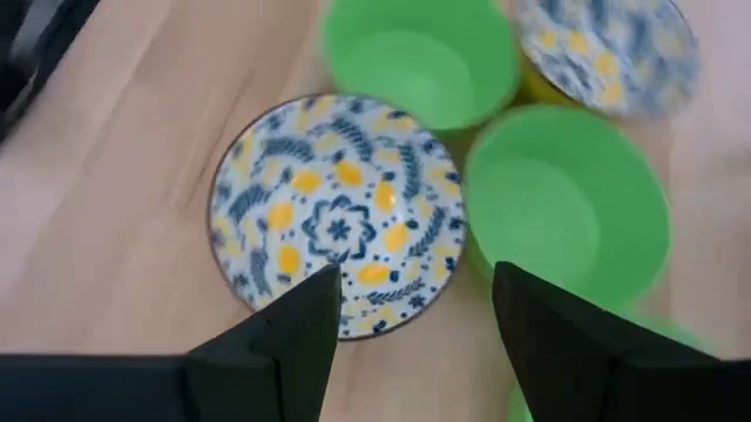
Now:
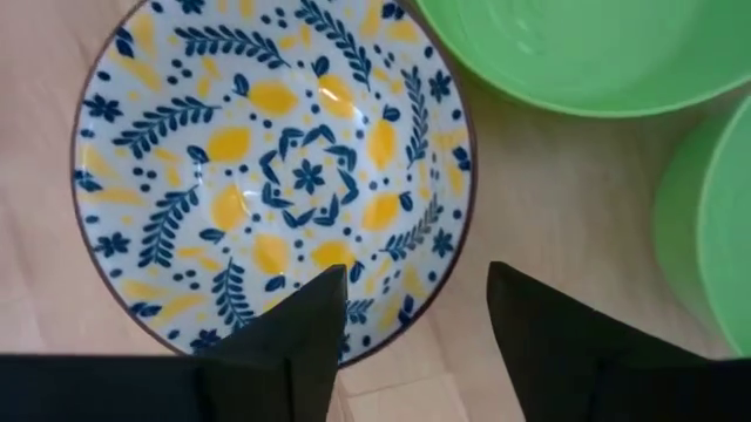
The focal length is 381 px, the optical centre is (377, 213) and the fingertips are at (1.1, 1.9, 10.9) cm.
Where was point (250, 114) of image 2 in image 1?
[329, 174]
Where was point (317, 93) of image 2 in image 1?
[375, 188]
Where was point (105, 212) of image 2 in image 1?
[231, 170]
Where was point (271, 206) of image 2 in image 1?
[304, 233]
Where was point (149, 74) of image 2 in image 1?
[304, 123]
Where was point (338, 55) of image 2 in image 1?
[402, 177]
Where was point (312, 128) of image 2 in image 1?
[359, 204]
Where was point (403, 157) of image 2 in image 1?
[405, 251]
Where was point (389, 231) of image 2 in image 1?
[374, 288]
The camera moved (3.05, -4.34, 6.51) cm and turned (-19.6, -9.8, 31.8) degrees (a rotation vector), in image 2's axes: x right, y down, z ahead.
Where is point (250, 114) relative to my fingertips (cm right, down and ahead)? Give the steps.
Same point in image 1: (329, 174)
Lens distortion: small
Without the rotation = (329, 174) rotated by (19.6, 9.8, -31.8) degrees = (339, 57)
Parallax in x = 339 − 250 = 89 px
Pixels from centre = 339 − 377 = -38 px
Depth = (focal length × move right − pixels from centre × move ahead) / parallax = (381 × 3.05 − (-38) × 6.51) / 89 = (1162.05 − (-247.38)) / 89 = 1409.43 / 89 = 15.8 cm
Right of the camera = (x − centre x) × depth / focal length = (250 − 377) × 15.8 / 381 = -5.3 cm
Down from the camera = (y − centre y) × depth / focal length = (114 − 213) × 15.8 / 381 = -4.1 cm
Offset = (right, down, depth) − fingertips = (-5.3, -4.1, 15.8) − (1.1, 1.9, 10.9) = (-6.4, -6.0, 4.9) cm
Between the fingers? no
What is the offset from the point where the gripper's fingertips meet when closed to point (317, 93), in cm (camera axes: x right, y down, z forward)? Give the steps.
Same point in image 1: (375, 188)
Lens distortion: small
Without the rotation = (375, 188) rotated by (19.6, 9.8, -31.8) degrees = (388, 41)
Parallax in x = 388 − 317 = 71 px
Pixels from centre = 388 − 377 = 11 px
Depth = (focal length × move right − pixels from centre × move ahead) / parallax = (381 × 3.05 − 11 × 6.51) / 71 = (1162.05 − 71.61) / 71 = 1090.44 / 71 = 15.4 cm
Right of the camera = (x − centre x) × depth / focal length = (317 − 377) × 15.4 / 381 = -2.4 cm
Down from the camera = (y − centre y) × depth / focal length = (93 − 213) × 15.4 / 381 = -4.9 cm
Offset = (right, down, depth) − fingertips = (-2.4, -4.9, 15.4) − (1.1, 1.9, 10.9) = (-3.5, -6.8, 4.5) cm
Between the fingers? no
